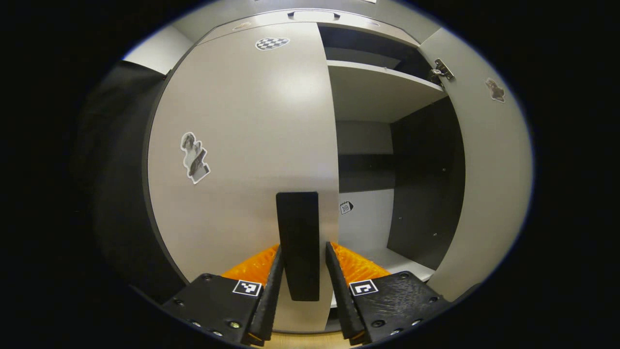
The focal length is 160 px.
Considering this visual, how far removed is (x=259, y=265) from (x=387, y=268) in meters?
0.332

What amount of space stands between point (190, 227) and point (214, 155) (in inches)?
3.80

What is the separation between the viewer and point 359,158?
0.403 m

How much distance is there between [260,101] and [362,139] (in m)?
0.337

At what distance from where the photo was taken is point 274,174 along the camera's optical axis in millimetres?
134

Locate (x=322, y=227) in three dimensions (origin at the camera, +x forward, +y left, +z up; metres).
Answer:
(0.137, -0.014, -0.052)

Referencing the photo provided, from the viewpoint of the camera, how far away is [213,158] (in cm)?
12.9

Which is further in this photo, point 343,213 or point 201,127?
point 343,213

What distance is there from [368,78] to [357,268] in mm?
255

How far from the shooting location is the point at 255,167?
0.435 feet

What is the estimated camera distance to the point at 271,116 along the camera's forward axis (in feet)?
0.431

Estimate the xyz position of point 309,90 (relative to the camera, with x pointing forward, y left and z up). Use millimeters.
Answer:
(132, -1, 99)

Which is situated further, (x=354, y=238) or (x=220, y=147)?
(x=354, y=238)

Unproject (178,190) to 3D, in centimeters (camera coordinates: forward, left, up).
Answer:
(12.6, 14.4, -1.5)

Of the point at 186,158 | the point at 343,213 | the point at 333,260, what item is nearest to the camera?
the point at 333,260

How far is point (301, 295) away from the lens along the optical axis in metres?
0.123

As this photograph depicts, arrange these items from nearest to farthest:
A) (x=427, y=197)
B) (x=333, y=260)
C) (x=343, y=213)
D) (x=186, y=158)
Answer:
(x=333, y=260), (x=186, y=158), (x=427, y=197), (x=343, y=213)

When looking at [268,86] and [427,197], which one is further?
[427,197]

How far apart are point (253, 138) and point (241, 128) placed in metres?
0.018

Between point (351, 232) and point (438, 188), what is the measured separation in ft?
0.893

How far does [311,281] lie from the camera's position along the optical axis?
12.3 cm

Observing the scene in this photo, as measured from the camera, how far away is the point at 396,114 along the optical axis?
31.0 cm

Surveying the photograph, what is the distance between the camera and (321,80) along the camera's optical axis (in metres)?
0.132
